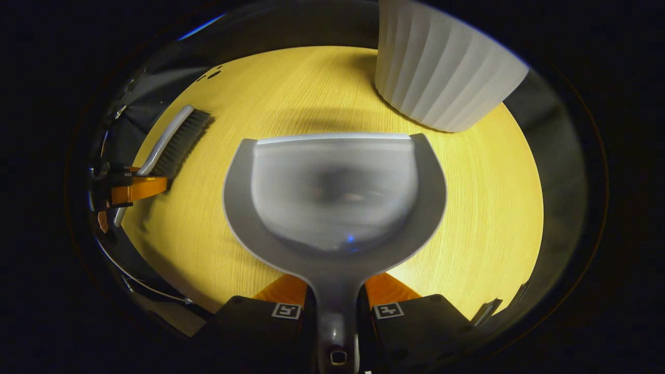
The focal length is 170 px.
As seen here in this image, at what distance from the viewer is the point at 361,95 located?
20.8cm

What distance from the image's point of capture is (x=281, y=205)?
0.534ft

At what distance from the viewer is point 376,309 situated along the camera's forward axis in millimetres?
64

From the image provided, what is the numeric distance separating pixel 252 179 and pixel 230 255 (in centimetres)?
10.3

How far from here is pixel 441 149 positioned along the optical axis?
0.179 m

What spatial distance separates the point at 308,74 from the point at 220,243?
33.3 cm

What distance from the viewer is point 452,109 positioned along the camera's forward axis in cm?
13.2

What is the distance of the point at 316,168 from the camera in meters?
0.170

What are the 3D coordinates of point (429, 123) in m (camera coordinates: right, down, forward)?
(0.127, -0.101, 0.176)

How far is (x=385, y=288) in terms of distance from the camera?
8.8 cm

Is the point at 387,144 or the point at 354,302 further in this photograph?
the point at 387,144

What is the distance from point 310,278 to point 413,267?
0.110m

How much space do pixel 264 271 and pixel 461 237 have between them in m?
0.228

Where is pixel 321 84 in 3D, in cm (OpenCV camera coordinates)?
(-1.9, -19.7, 21.7)

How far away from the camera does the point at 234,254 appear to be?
15.1cm

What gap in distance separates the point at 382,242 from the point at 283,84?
11.90 inches

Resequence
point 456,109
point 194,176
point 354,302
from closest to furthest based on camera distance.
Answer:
point 354,302, point 456,109, point 194,176

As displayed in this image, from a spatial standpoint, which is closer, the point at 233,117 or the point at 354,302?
the point at 354,302

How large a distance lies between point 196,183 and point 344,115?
232 millimetres

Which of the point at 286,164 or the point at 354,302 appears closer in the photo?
the point at 354,302

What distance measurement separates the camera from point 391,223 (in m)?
0.153

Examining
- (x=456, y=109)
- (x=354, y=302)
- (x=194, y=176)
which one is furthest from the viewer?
(x=194, y=176)

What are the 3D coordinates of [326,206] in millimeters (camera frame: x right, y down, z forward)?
(-7, 18, 162)
